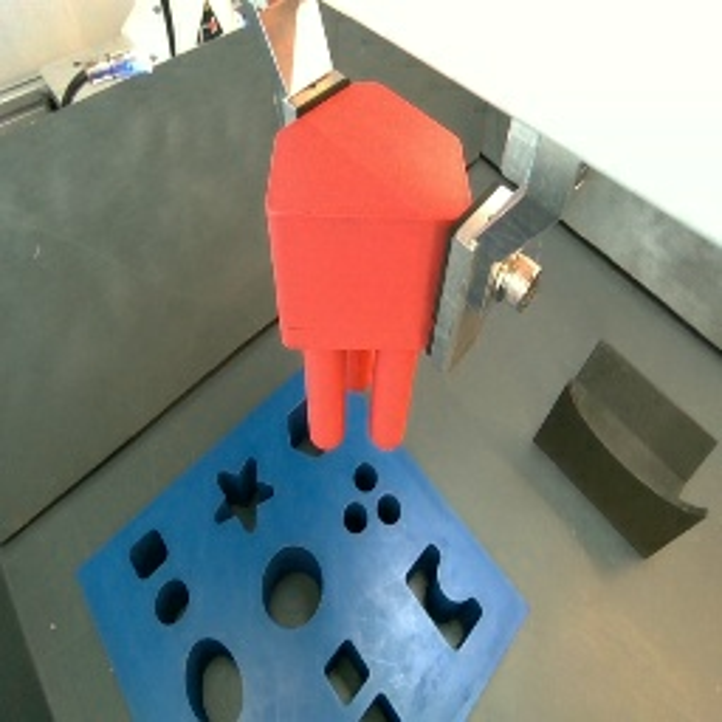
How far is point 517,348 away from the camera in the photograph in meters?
0.479

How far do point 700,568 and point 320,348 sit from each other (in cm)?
41.6

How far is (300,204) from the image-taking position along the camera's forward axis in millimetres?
115

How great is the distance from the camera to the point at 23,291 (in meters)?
0.347

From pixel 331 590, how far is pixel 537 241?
0.421 meters

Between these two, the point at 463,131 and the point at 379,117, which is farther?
the point at 463,131

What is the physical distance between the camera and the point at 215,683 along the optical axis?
1.055 ft

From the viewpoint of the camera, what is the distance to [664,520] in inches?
13.72

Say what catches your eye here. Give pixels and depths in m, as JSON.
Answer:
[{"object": "blue block", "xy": [390, 579], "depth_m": 0.314}]

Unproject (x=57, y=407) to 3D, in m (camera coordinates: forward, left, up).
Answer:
(0.367, 0.247, -0.027)

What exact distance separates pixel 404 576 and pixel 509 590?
0.247 feet

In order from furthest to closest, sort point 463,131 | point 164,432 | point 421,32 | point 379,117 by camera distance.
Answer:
point 463,131
point 164,432
point 379,117
point 421,32

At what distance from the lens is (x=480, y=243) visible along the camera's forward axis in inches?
4.24

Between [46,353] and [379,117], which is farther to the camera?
[46,353]

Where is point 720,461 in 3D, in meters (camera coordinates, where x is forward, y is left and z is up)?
(0.434, -0.365, -0.072)

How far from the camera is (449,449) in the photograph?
1.373ft

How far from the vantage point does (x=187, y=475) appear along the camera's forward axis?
1.118ft

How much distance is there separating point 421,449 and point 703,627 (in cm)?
25.1
